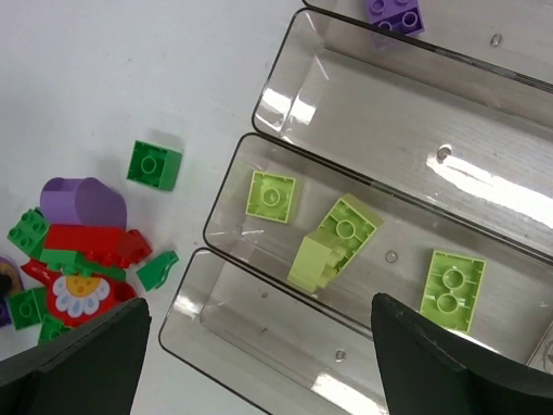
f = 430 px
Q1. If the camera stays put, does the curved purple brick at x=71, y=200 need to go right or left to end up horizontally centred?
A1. Right

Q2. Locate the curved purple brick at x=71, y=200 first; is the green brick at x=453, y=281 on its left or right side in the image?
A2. Right

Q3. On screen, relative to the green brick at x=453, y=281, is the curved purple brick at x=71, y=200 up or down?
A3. Up

